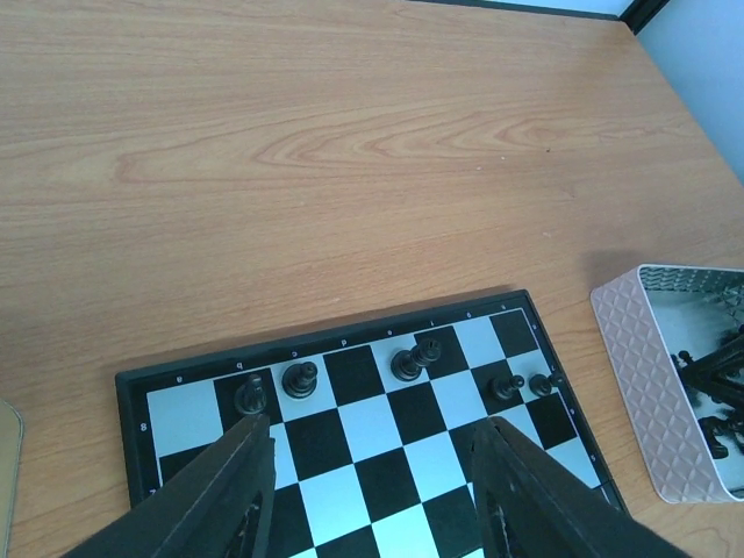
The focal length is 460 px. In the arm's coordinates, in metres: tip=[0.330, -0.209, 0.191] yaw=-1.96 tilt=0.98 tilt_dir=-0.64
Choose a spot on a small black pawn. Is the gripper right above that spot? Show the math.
Small black pawn: pixel (300, 377)
Going straight down, the gripper lands at: (258, 495)
Gap right in the image ~ 0.012 m
Gap up in the image ~ 0.058 m
Image right, in the arm's axes = (cos(yaw), sin(yaw)) = (cos(-1.96), sin(-1.96)) = (-0.379, -0.925)
Image up, in the arm's axes = (-sin(yaw), cos(yaw)) = (0.925, -0.379)
Move = gap right * image right + gap up * image up = 0.012 * (-0.379, -0.925) + 0.058 * (0.925, -0.379) = (0.049, -0.033) m
New position = tip + move = (0.330, -0.209) + (0.049, -0.033) = (0.379, -0.242) m
Length of the move = sqrt(0.049**2 + (-0.033)**2) = 0.059 m
Lined up (within 0.02 m)? 0.059 >= 0.02, so no
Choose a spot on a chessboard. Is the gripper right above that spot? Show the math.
Chessboard: pixel (373, 446)
Going straight down, the gripper lands at: (258, 495)
Gap right in the image ~ 0.060 m
Gap up in the image ~ 0.026 m
Image right, in the arm's axes = (cos(yaw), sin(yaw)) = (cos(-1.96), sin(-1.96)) = (-0.379, -0.925)
Image up, in the arm's axes = (-sin(yaw), cos(yaw)) = (0.925, -0.379)
Move = gap right * image right + gap up * image up = 0.060 * (-0.379, -0.925) + 0.026 * (0.925, -0.379) = (0.001, -0.065) m
New position = tip + move = (0.330, -0.209) + (0.001, -0.065) = (0.331, -0.274) m
Length of the move = sqrt(0.001**2 + (-0.065)**2) = 0.065 m
Lined up (within 0.02 m)? 0.065 >= 0.02, so no
